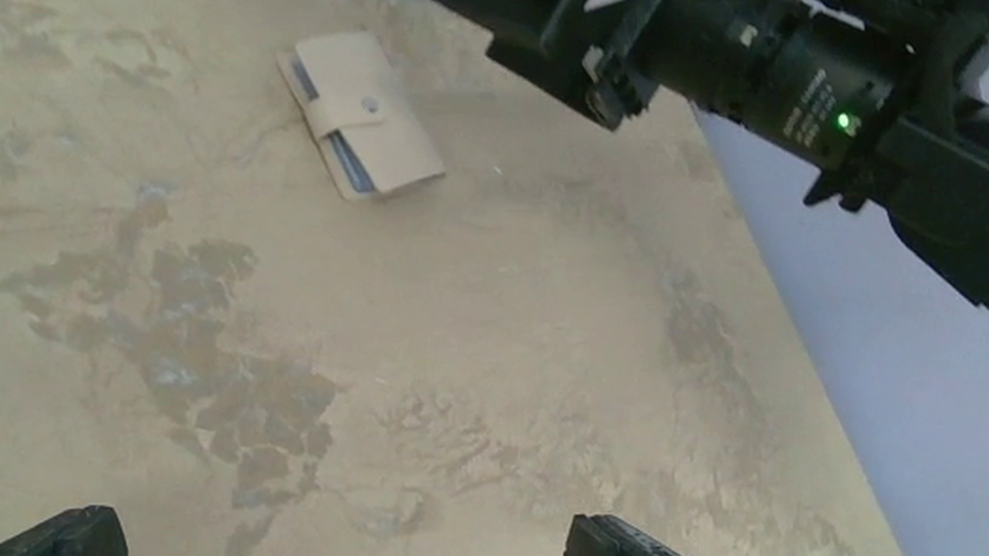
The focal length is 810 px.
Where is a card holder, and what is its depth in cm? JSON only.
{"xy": [379, 153], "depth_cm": 48.9}
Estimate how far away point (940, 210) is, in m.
0.307
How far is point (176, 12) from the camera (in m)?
0.474
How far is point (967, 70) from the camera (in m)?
0.306
